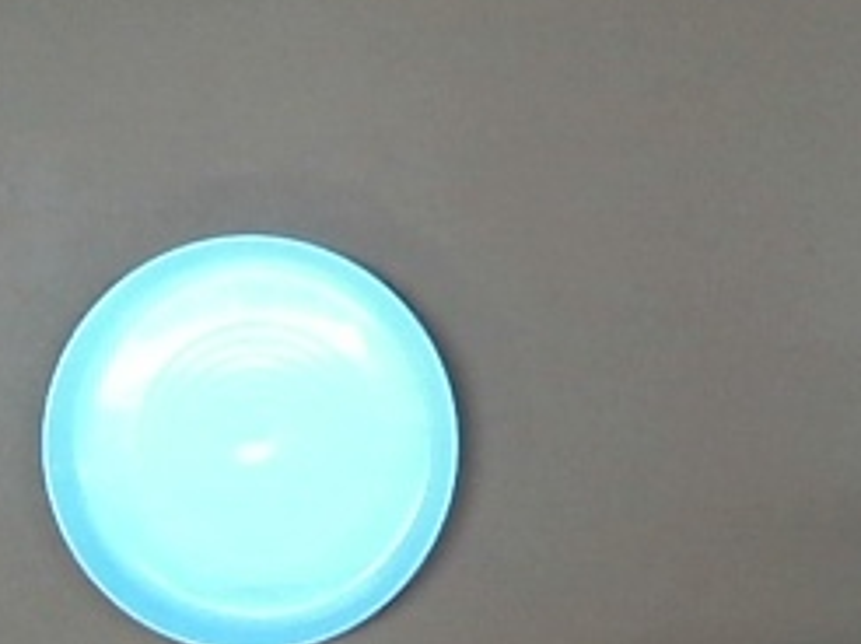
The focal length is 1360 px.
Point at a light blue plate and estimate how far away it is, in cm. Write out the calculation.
Pixel: (250, 411)
Opposite edges: (104, 298), (398, 592)
Size in the image = sqrt((398 - 104)**2 + (592 - 298)**2) = 416 px
Actual size ~ 18.6 cm
Depth = focal length * actual size / size in the image = 1360 * 18.6 / 416 = 60.8 cm
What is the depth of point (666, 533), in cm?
61.2
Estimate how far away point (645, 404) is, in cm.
61.3
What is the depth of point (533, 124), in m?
0.61
